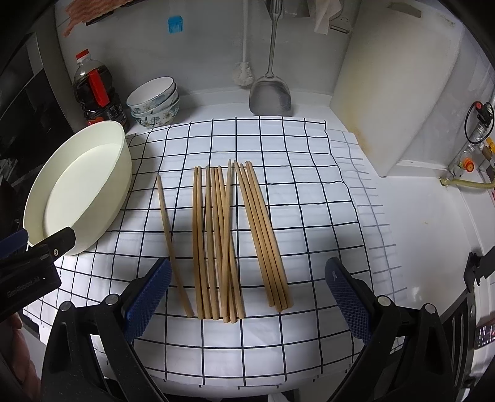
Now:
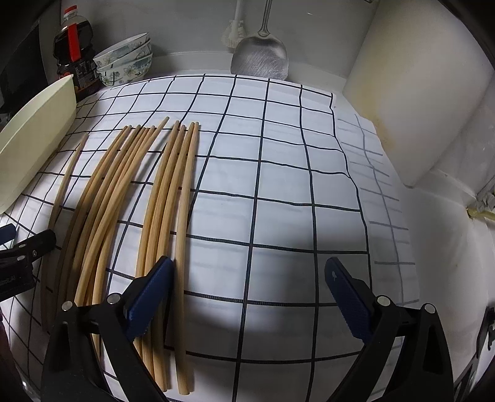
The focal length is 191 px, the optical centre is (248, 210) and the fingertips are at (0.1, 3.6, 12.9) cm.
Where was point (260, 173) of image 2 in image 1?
[297, 191]
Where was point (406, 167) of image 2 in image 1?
[380, 162]
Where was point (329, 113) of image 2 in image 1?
[325, 137]
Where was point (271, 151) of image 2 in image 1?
[298, 174]
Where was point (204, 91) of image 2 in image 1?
[240, 132]
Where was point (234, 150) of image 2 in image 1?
[279, 178]
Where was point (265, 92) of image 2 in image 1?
[282, 129]
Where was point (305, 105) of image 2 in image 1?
[309, 134]
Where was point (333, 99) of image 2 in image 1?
[326, 125]
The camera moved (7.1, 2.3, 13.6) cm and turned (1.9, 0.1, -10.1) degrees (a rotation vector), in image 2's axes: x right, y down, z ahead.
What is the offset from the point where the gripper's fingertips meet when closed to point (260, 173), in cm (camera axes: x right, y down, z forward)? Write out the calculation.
In image 1: (297, 191)
Lens distortion: small
Without the rotation = (297, 191) rotated by (-1.9, -0.1, 10.1) degrees = (299, 206)
Shift in x = 299 - 260 = 39 px
Pixels from centre = 299 - 248 = 51 px
Depth = (focal length · move right - pixels from centre · move ahead) / shift = (191 · 7.1 - 51 · 13.6) / 39 = (1356.1 - 693.6) / 39 = 662.5 / 39 = 17.0 cm
Right of the camera = (x - centre x) · depth / focal length = (260 - 248) · 17.0 / 191 = 1.1 cm
Down from the camera = (y - centre y) · depth / focal length = (173 - 210) · 17.0 / 191 = -3.3 cm
From the fingertips = (right, down, depth) - fingertips = (1.1, -3.3, 17.0) - (0.1, 3.6, 12.9) = (1.0, -6.9, 4.1) cm
Is that point where the fingertips would close? no
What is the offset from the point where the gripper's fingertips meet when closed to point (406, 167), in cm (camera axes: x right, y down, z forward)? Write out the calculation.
In image 1: (380, 162)
Lens distortion: too large to triangulate
Depth ≈ 18.7 cm
Right of the camera ≈ 21.3 cm
Down from the camera ≈ -5.9 cm
From the fingertips = (right, down, depth) - fingertips = (21.3, -5.9, 18.7) - (0.1, 3.6, 12.9) = (21.2, -9.5, 5.8) cm
Is that point where the fingertips would close? no
